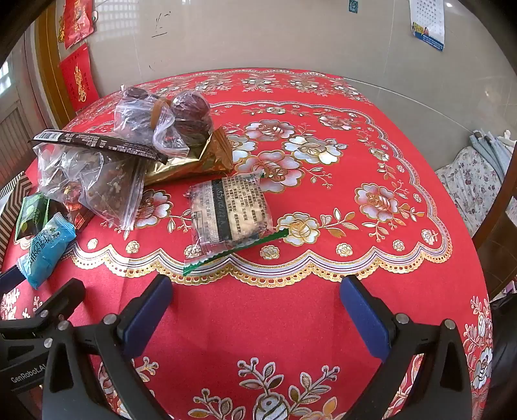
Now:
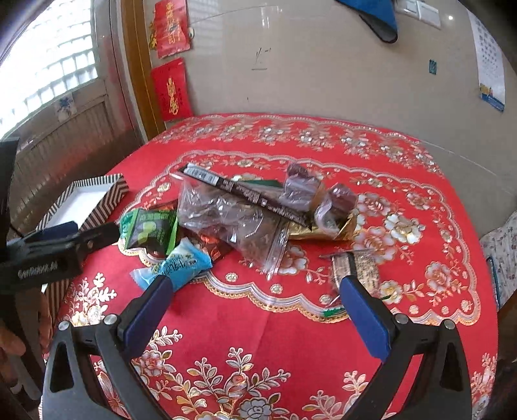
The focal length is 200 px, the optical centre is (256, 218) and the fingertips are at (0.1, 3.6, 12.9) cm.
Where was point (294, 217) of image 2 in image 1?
[139, 151]
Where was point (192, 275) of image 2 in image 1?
[61, 251]
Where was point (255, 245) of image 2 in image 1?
[104, 197]
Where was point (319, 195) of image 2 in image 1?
[157, 112]
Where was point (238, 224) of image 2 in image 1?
[81, 177]
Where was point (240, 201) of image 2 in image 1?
[83, 150]
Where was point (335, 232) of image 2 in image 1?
[185, 152]
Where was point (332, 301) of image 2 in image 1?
[200, 252]
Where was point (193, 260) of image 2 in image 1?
[56, 233]
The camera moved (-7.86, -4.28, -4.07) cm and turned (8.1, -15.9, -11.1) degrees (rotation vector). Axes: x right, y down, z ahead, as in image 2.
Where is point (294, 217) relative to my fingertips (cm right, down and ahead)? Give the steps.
In image 1: (139, 151)
Lens distortion: too large to triangulate
Depth ~ 19.8 cm
Right of the camera = (x - centre x) * depth / focal length = (294 - 256) * 19.8 / 200 = 3.8 cm
Down from the camera = (y - centre y) * depth / focal length = (217 - 218) * 19.8 / 200 = -0.1 cm
Offset = (right, down, depth) - fingertips = (3.8, -0.1, 19.8) - (0.1, 3.6, 12.9) = (3.7, -3.7, 6.9) cm
Is that point where the fingertips would close? no
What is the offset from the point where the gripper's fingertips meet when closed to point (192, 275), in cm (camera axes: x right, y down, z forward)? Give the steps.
In image 1: (61, 251)
Lens distortion: too large to triangulate
Depth ~ 19.2 cm
Right of the camera ~ -6.6 cm
Down from the camera ~ 5.9 cm
Offset = (right, down, depth) - fingertips = (-6.6, 5.9, 19.2) - (0.1, 3.6, 12.9) = (-6.7, 2.3, 6.3) cm
Is that point where the fingertips would close? no
